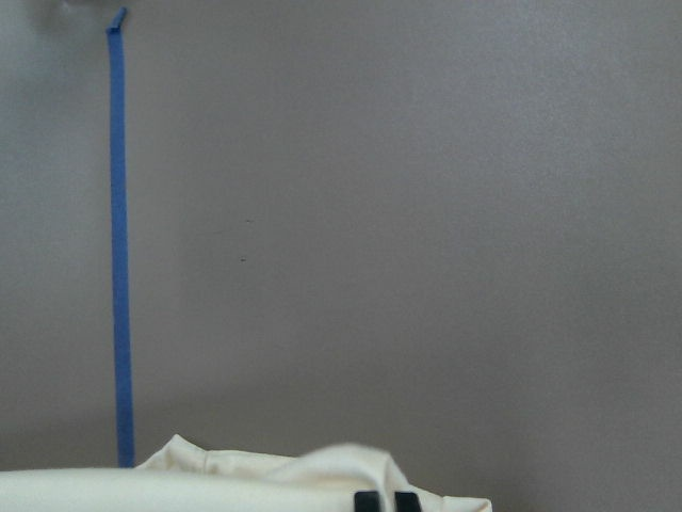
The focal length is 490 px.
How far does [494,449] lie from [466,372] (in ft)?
0.12

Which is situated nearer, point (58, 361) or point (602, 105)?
point (602, 105)

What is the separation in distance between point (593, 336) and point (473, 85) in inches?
5.31

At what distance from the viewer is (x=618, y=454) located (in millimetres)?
209

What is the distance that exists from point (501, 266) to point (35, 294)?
0.27 metres

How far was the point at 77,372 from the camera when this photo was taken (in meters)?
0.28

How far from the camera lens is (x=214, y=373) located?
258 millimetres

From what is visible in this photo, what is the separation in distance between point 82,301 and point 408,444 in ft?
0.65

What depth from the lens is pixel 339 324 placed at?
0.25 metres

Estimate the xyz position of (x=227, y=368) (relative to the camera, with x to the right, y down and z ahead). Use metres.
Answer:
(-0.060, 0.060, 0.257)

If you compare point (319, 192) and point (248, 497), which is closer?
point (248, 497)

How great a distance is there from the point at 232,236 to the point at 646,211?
20.4cm

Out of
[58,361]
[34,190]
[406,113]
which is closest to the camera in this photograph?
[406,113]

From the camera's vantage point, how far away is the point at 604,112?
0.773ft

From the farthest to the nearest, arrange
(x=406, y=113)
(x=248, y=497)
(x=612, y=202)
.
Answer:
(x=406, y=113)
(x=612, y=202)
(x=248, y=497)

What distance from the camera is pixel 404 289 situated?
0.24 metres

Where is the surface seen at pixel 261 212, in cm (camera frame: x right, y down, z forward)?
(-4.4, -2.3, 26.8)

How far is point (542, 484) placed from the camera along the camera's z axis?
21.4 centimetres

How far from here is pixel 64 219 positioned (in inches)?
11.71

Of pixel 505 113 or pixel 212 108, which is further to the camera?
pixel 212 108

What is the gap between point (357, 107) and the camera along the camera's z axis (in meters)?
0.27

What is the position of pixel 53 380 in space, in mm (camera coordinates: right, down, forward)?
(-164, 72, 280)

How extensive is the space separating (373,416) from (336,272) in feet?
0.24
